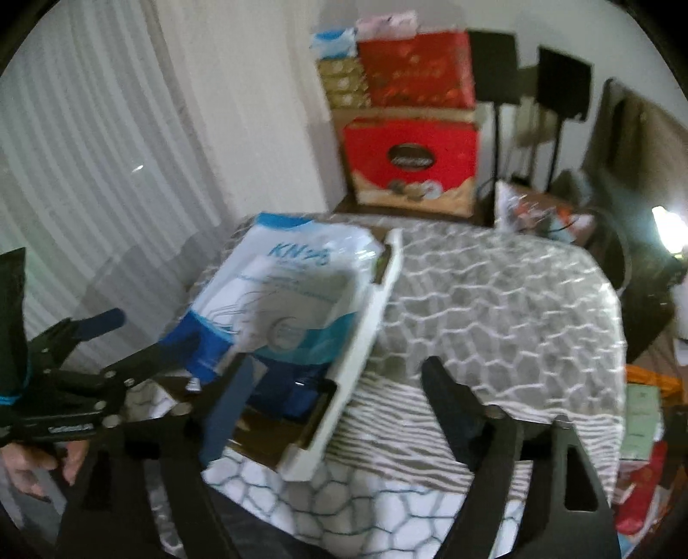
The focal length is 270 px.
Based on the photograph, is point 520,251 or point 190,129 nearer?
point 520,251

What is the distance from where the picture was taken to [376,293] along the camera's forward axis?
0.742ft

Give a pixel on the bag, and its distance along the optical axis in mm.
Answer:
(284, 301), 223 mm

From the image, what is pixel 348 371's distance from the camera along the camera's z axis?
0.194 metres

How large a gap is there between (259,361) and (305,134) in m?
0.512

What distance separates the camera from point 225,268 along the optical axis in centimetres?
26.9

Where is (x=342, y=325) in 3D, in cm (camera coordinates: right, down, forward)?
(0.3, 3.0, 19.9)

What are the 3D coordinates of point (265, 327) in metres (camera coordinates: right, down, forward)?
(-0.060, 0.035, 0.209)

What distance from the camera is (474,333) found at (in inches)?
9.53

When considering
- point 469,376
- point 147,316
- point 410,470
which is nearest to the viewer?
point 410,470

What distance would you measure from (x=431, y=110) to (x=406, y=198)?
256mm

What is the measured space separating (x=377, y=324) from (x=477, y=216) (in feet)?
1.802

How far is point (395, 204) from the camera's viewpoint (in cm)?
70.2

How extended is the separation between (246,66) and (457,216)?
0.617m

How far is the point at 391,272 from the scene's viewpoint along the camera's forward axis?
0.894ft

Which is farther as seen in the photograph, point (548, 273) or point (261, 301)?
point (548, 273)

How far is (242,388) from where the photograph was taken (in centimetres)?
9.1

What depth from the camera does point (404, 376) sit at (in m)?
0.231
